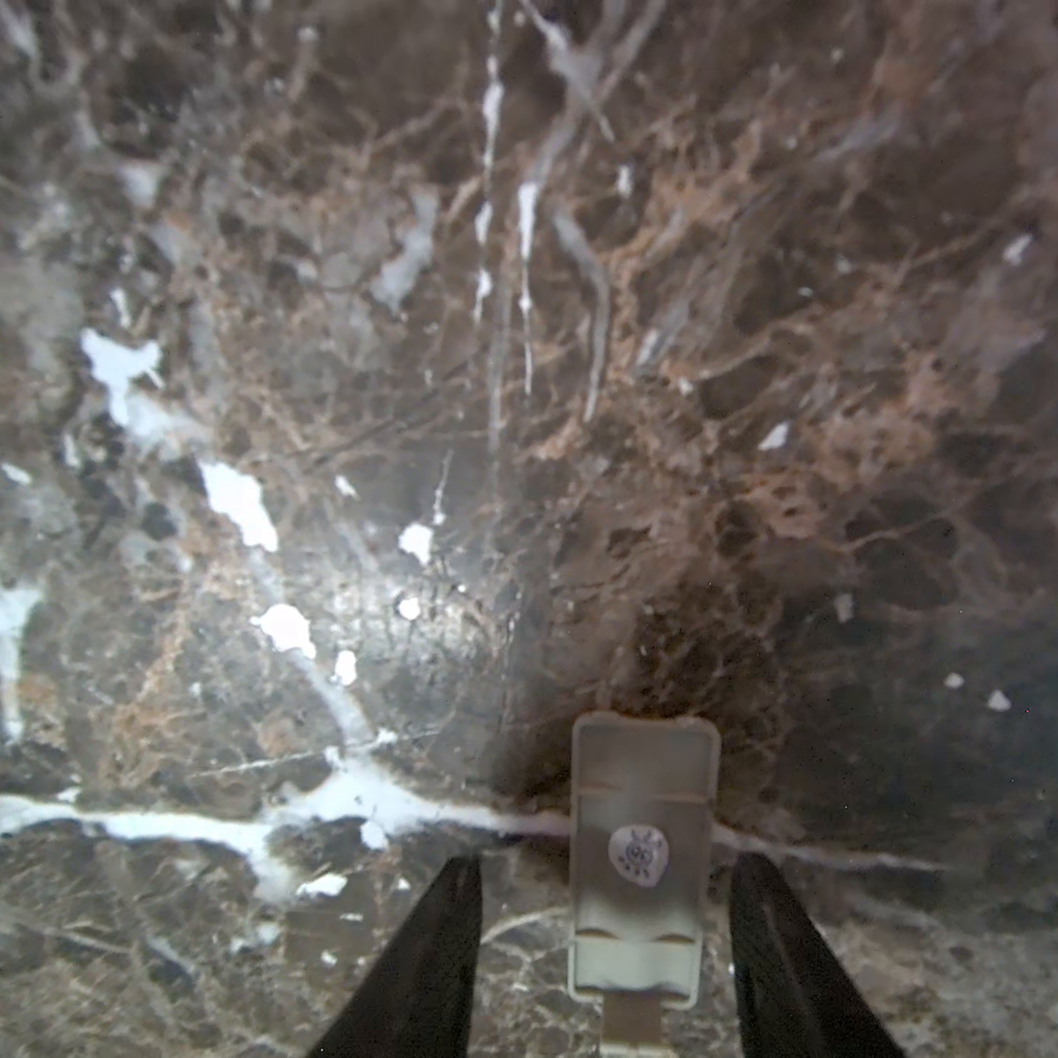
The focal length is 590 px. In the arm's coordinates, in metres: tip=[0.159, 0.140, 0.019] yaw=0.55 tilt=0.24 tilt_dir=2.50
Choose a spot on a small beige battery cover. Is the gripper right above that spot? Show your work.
Small beige battery cover: at (646, 765)
Going straight down, the gripper lands at: (596, 873)
Offset right in the image ≈ 0.008 m
Offset up in the image ≈ 0.017 m
Image right, in the arm's axes = (cos(yaw), sin(yaw)) = (cos(0.55), sin(0.55)) = (0.853, 0.523)
Image up, in the arm's axes = (-sin(yaw), cos(yaw)) = (-0.523, 0.853)
Move = offset right × image right + offset up × image up = 0.008 × (0.853, 0.523) + 0.017 × (-0.523, 0.853) = (-0.002, 0.019) m
Target = tip + move = (0.159, 0.140) + (-0.002, 0.019) = (0.157, 0.159) m
Distance to move = √((-0.002)² + 0.019²) = 0.019 m
Lined up (within 0.02 m)? 0.019 < 0.02, so yes
